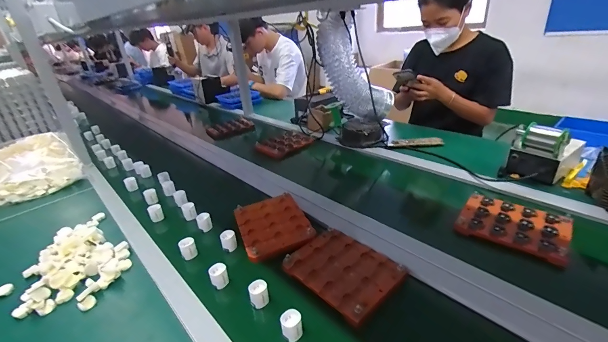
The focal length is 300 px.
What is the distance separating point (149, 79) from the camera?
236.8 cm

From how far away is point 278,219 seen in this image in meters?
0.706

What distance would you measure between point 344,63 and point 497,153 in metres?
0.627

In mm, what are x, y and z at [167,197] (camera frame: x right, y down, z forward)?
(-392, 76, 874)

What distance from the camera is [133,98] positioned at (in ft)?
8.231

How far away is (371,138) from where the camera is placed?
103.9 centimetres

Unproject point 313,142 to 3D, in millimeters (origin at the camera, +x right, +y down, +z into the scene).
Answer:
(37, -110, 1180)

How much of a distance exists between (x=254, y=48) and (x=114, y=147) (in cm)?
100.3

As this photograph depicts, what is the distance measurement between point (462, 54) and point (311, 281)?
1.030m

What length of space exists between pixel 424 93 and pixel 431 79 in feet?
0.179

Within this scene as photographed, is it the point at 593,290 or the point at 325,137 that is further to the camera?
the point at 325,137

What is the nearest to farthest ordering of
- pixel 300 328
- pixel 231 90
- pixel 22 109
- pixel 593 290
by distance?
pixel 300 328
pixel 593 290
pixel 22 109
pixel 231 90

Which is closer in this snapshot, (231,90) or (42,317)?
(42,317)

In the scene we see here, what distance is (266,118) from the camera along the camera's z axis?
159.6 centimetres

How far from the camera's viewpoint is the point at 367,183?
1193 millimetres

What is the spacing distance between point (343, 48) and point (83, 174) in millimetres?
920

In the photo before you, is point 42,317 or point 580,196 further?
point 580,196

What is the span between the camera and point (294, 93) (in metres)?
1.891

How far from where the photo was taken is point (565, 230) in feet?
1.980

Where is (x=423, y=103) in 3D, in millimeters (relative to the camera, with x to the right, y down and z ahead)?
(522, -293, 1328)

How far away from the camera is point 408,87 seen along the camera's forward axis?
111.0cm

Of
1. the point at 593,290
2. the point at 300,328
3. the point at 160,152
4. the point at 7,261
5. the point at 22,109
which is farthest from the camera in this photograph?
the point at 22,109

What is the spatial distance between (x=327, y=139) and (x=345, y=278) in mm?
687
